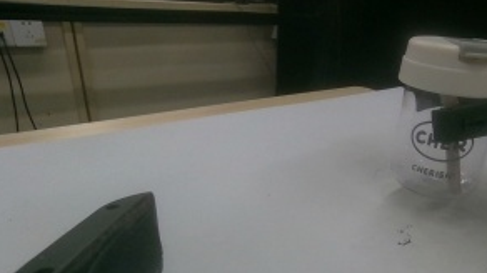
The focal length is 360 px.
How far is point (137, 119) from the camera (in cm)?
50.2
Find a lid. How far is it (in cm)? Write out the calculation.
Position in the image: (462, 64)
Endpoints: (461, 97), (465, 39)
Size in pixels = √((465 - 461)² + (97 - 39)²) = 58 px
Physical size ≈ 3.6 cm
Distance = focal length × physical size / size in pixels = 360 × 3.6 / 58 = 22.3 cm
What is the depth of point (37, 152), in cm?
34.3
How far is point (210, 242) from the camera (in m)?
0.25
